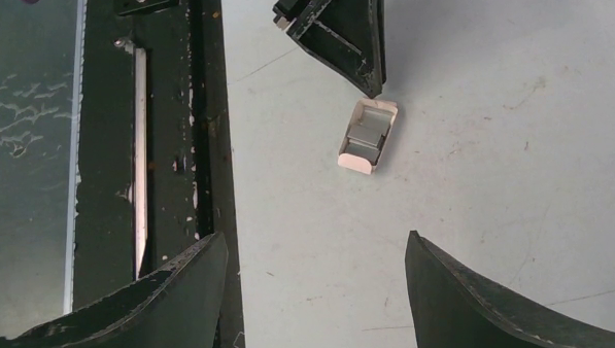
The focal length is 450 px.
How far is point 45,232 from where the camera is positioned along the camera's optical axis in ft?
1.353

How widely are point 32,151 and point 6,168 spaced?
0.101ft

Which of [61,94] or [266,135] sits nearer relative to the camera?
[266,135]

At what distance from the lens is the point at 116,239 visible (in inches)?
15.43

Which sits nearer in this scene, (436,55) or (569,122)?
(569,122)

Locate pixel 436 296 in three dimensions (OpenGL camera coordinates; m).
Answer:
(0.033, -0.031, -0.110)

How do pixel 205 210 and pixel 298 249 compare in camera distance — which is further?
pixel 205 210

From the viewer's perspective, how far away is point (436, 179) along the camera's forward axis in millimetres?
352

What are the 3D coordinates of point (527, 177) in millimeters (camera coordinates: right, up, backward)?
(170, -3, -336)

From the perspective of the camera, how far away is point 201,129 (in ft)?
1.377

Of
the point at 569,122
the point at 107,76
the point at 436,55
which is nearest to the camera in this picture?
the point at 569,122

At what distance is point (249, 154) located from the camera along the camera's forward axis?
0.396 meters

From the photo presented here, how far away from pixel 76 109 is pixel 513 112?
1.333ft

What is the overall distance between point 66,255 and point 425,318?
37.7 centimetres

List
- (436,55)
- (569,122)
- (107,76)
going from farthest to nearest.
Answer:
(107,76) → (436,55) → (569,122)

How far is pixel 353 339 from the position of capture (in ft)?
1.072

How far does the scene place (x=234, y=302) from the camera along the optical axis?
0.359 metres

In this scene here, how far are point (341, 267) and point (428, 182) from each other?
0.315 feet

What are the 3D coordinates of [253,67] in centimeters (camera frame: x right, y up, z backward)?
(-5.0, 10.0, -42.5)

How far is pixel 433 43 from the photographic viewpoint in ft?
1.281

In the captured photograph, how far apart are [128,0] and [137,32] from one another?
0.125 feet

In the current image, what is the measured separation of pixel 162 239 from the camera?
38.6 cm

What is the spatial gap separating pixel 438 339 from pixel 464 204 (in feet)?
0.821
